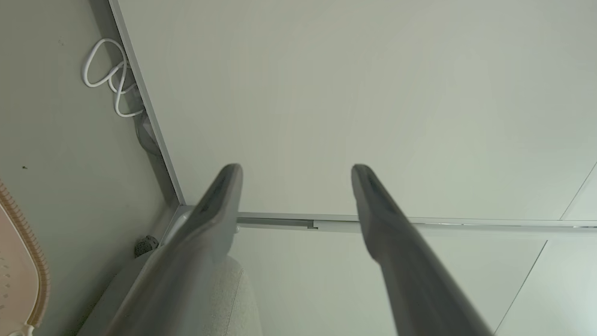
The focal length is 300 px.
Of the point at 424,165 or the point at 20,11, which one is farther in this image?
the point at 424,165

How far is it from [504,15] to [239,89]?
0.601m

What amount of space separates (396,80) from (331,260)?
0.683 metres

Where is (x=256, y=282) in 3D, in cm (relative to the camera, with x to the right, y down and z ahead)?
(-16.3, 45.2, 118.9)

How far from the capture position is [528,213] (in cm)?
86.3

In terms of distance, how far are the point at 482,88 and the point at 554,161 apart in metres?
0.322

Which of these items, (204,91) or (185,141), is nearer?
(204,91)

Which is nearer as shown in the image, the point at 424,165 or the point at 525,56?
the point at 525,56

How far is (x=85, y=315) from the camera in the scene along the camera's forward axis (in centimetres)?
66.8

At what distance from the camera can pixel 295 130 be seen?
2.529 ft

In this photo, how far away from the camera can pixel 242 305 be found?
674 mm

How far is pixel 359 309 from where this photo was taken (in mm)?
1237

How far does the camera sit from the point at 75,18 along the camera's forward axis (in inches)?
23.84

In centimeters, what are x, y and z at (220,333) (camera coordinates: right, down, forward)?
(-15.1, 32.3, 58.9)

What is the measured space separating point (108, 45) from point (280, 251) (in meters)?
0.809

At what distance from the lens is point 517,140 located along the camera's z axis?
2.378 feet

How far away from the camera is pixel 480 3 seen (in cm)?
55.6

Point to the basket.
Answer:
[2, 257]
